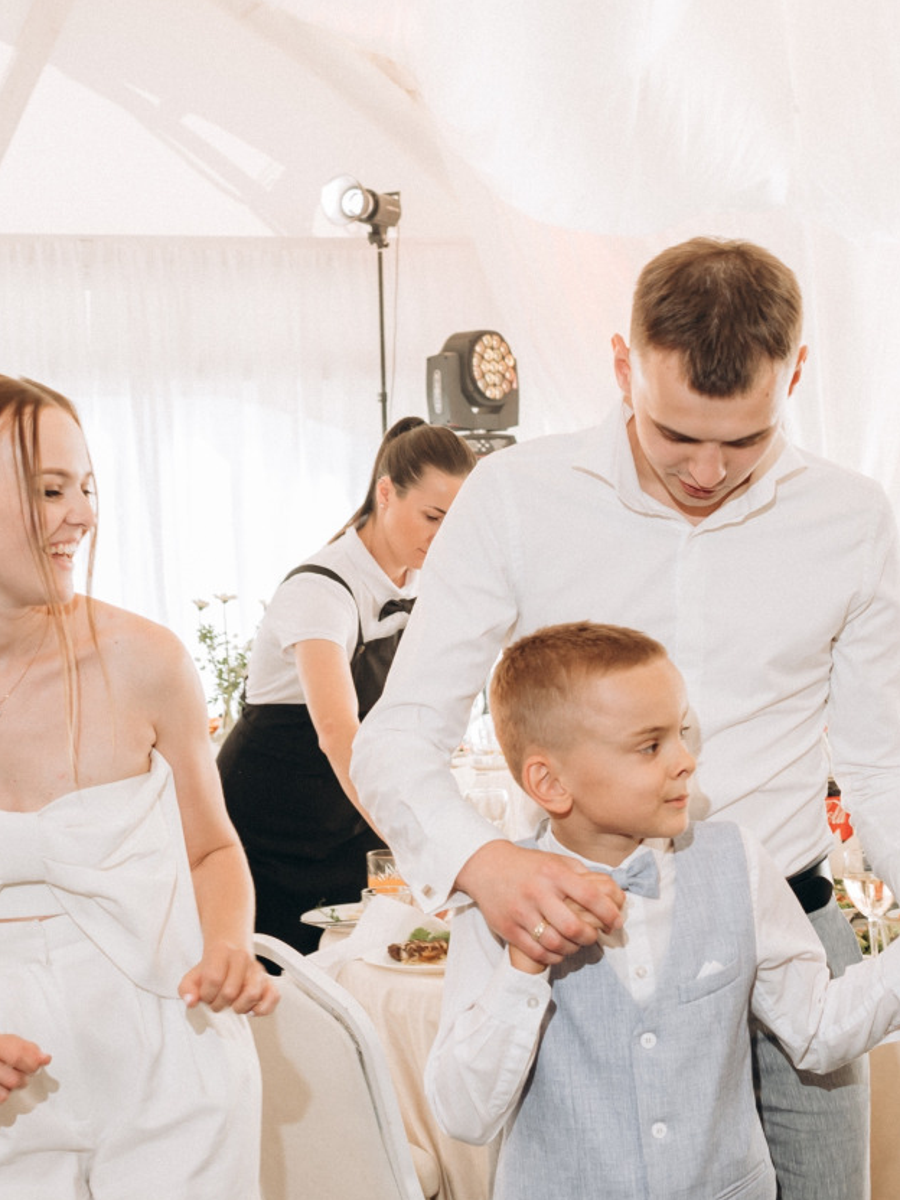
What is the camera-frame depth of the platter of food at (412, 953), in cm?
308.8
